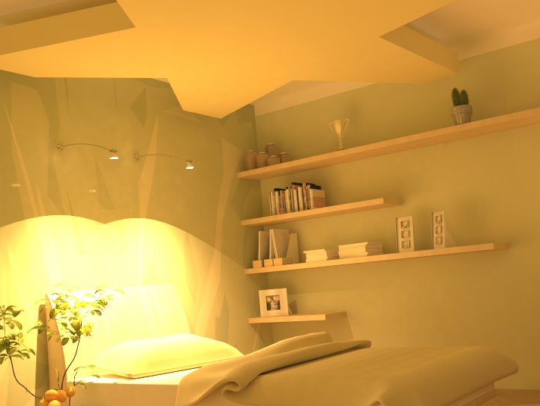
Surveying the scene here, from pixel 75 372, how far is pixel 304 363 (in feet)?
4.60

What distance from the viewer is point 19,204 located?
3981mm

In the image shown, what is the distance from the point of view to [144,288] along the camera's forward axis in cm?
455

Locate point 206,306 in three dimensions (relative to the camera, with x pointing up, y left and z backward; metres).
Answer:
(-0.78, 0.48, -5.08)

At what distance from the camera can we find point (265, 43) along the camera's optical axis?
3744mm

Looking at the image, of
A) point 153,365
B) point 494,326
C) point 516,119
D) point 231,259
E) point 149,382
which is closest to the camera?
point 149,382

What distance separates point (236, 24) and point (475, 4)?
1.55 meters

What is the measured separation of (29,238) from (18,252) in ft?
0.37

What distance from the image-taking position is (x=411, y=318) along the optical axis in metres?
4.88

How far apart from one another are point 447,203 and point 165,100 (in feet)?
7.23

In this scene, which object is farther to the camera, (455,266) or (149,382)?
(455,266)

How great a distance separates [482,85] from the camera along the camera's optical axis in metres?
4.64

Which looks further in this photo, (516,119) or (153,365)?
(516,119)

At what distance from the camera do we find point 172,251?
193 inches

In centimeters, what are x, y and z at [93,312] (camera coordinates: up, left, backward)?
(-60, 97, -370)

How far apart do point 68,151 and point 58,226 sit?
490 millimetres

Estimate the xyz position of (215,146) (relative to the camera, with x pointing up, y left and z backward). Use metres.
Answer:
(0.45, 0.44, -5.42)

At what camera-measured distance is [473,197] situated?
464 cm

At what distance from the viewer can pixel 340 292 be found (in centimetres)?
527

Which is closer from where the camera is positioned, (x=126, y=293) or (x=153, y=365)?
(x=153, y=365)

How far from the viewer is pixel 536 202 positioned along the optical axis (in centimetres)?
437

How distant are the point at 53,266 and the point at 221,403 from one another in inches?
62.2

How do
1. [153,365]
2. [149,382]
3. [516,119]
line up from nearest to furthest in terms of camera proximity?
[149,382]
[153,365]
[516,119]
